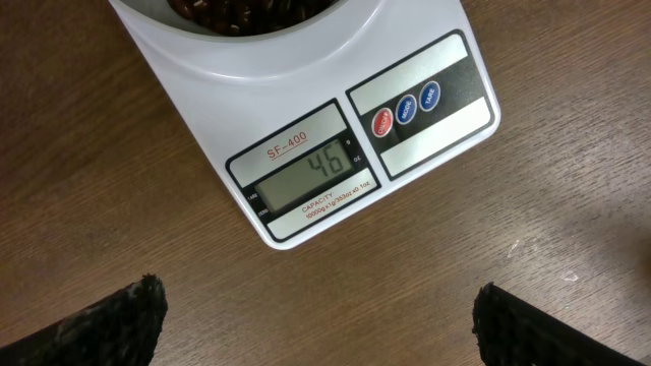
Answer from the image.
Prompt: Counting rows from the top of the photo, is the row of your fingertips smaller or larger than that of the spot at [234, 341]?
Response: Smaller

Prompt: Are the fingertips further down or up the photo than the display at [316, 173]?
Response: Down

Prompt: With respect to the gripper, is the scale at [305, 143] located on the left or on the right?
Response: Left

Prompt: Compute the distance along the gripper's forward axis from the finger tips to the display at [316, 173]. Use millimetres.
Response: About 94mm

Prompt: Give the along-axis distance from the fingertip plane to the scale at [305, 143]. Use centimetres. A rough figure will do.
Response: About 10cm

